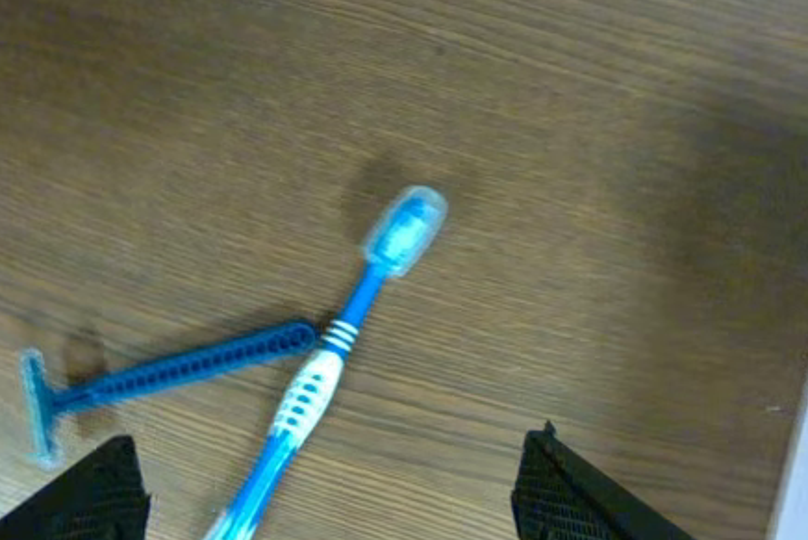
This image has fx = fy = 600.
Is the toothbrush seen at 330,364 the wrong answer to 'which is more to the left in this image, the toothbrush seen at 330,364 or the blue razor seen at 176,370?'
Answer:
yes
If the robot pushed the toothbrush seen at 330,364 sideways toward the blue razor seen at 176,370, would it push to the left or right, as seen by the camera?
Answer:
left
